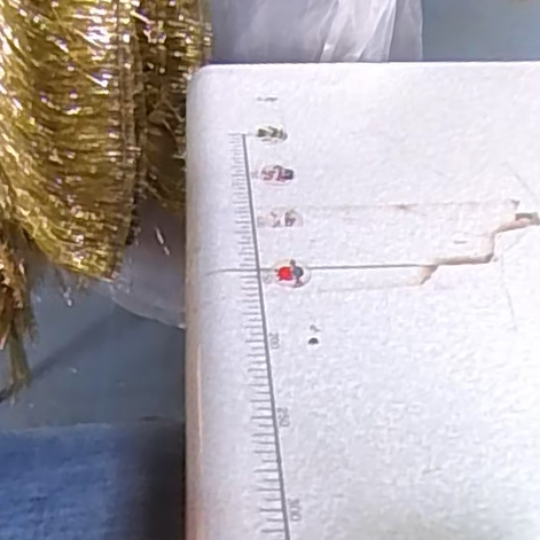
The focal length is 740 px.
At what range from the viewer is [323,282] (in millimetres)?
461

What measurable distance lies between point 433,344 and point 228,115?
25.6 centimetres

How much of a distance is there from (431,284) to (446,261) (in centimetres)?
2.5

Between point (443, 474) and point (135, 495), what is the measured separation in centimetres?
19.5

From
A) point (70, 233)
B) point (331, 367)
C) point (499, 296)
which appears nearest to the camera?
point (331, 367)

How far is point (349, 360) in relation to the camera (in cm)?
42.0

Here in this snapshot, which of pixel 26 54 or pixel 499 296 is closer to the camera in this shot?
pixel 499 296

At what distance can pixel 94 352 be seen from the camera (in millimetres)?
1235

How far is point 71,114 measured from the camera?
2.091ft

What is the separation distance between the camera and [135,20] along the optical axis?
0.608 m

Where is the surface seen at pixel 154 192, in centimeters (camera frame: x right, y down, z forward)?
(-11.7, -7.9, 73.9)

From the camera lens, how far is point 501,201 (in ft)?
1.714

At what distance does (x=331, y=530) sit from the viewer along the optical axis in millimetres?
353

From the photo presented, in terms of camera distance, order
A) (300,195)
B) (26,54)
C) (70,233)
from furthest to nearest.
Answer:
1. (70,233)
2. (26,54)
3. (300,195)

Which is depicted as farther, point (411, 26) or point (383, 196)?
point (411, 26)

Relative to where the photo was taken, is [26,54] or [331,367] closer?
[331,367]

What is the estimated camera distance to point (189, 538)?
360 mm

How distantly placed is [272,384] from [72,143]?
1.173 feet

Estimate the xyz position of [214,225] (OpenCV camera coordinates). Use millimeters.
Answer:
(-37, -30, 494)

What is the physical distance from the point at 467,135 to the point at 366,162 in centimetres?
8.6

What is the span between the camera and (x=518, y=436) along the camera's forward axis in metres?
0.394

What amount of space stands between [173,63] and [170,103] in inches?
1.68

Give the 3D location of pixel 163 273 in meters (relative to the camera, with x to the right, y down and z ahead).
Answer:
(-0.127, 0.004, 0.874)
